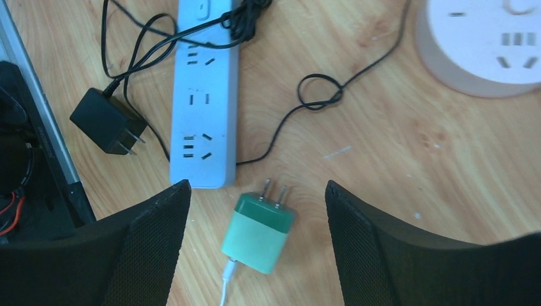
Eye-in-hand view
Horizontally in the photo, is the path from the black plug to the white power strip to the right or to the left?
right
After a forward step of 50 millimetres, would the gripper's fingertips sit short of the white power strip?
yes
If the gripper moves 50 millimetres straight forward, do its fingertips overshoot the position level with the black plug?
no
